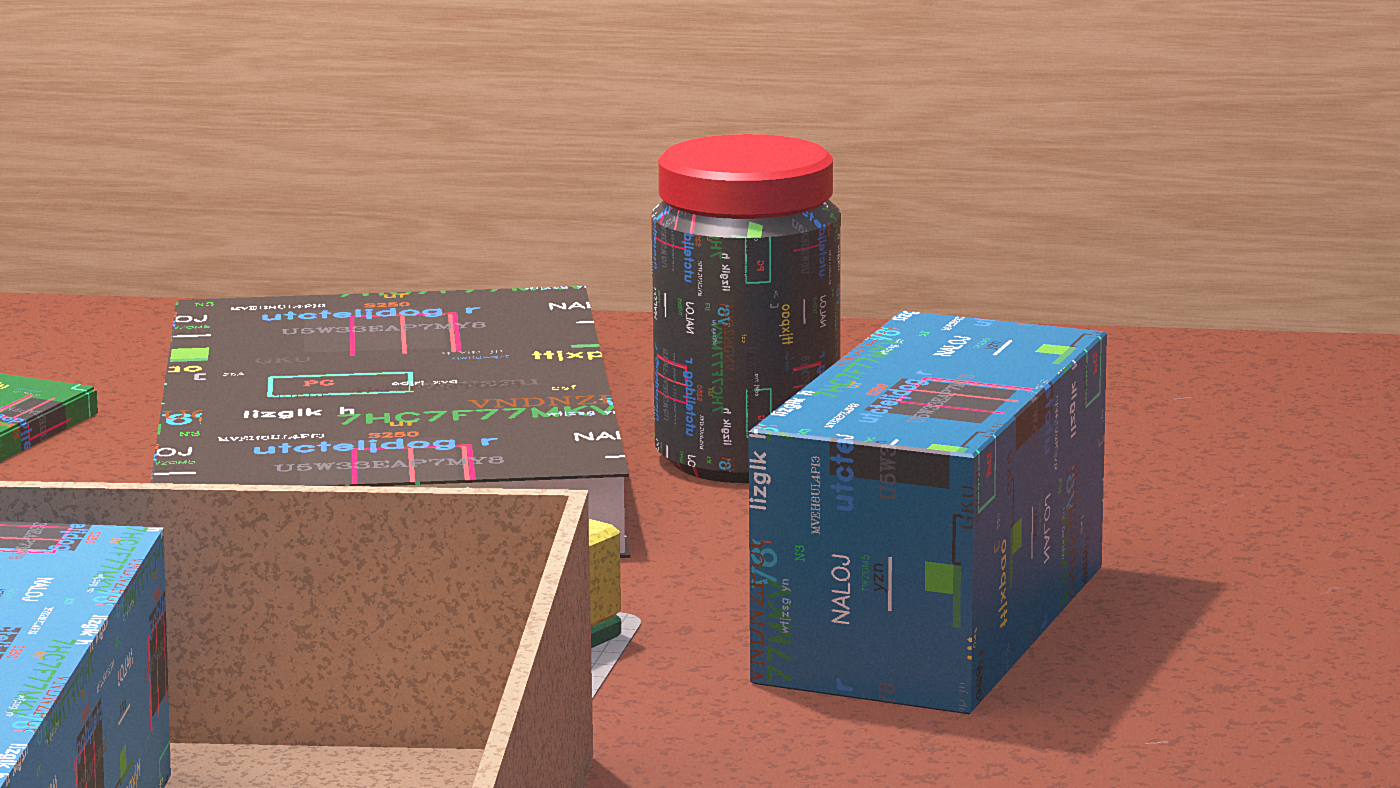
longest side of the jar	0.1 m
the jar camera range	1.2 m
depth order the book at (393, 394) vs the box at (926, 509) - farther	The book
